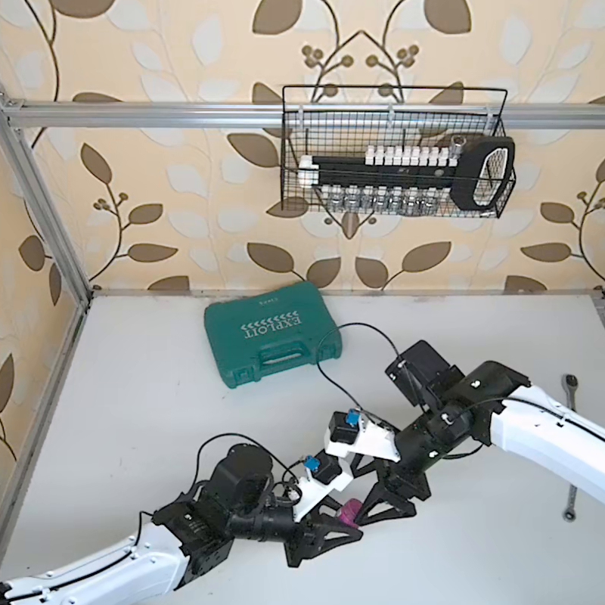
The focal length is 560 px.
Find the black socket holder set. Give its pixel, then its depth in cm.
(383, 181), 86.9 cm
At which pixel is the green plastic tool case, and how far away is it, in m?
(265, 333), 1.096 m
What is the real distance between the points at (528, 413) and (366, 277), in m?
0.732
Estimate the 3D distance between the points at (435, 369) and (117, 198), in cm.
75.7
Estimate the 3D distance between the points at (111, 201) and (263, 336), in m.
0.400
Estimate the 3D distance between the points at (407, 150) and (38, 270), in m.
0.765
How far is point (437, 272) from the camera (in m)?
1.220
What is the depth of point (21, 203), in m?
1.059
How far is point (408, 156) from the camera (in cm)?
83.3
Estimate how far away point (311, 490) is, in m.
0.683
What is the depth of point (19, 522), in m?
0.912
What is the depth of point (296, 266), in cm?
122.0
